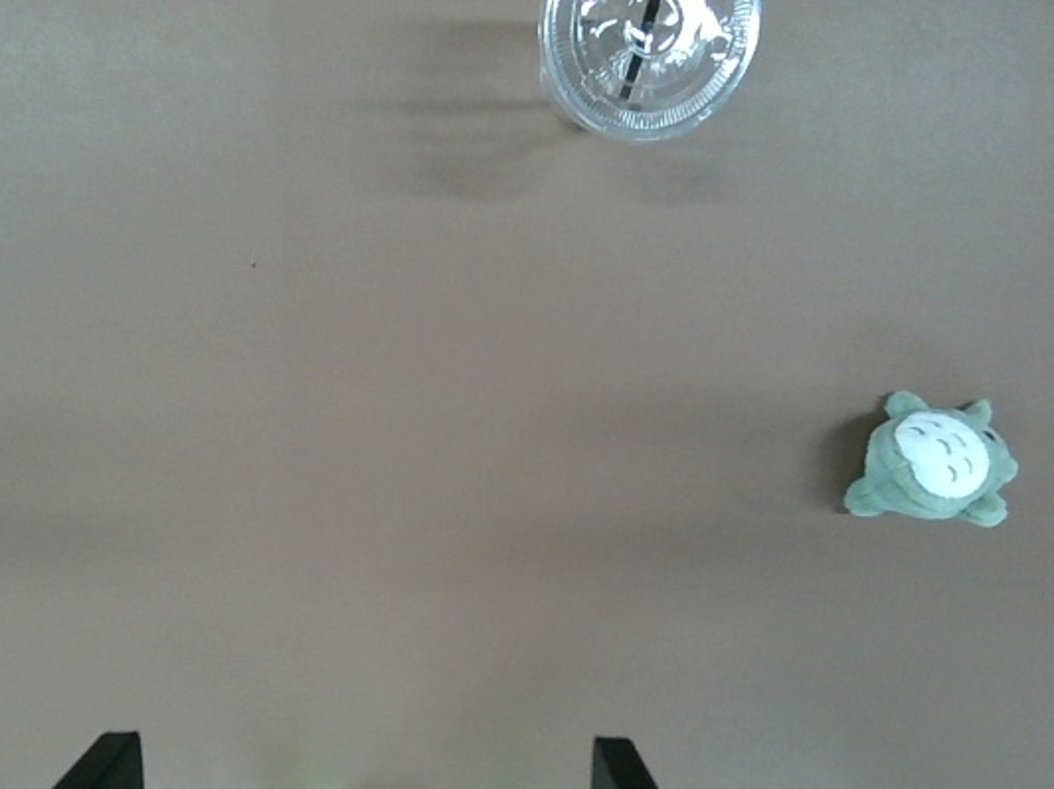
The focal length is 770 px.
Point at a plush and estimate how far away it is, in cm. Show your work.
Position in the image: (938, 463)
Endpoints: (928, 518), (937, 410)
Size in pixels = √((937 - 928)² + (518 - 410)²) = 108 px
True size ≈ 7.5 cm
Depth = focal length × true size / size in pixels = 770 × 7.5 / 108 = 53.5 cm
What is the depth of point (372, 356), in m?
0.538
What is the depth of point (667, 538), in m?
0.589
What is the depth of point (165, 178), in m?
0.496
